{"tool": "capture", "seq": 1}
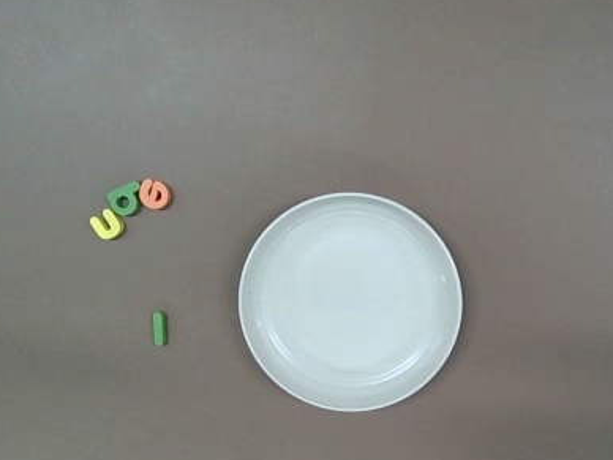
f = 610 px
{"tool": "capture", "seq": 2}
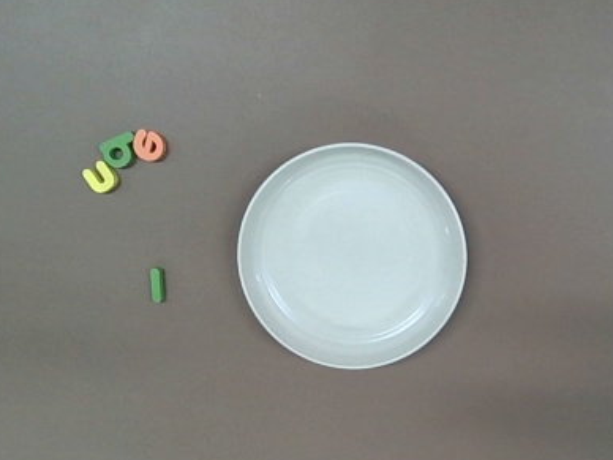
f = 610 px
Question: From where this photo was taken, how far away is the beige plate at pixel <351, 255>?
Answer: 550 mm

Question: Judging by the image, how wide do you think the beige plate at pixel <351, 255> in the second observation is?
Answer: 200 mm

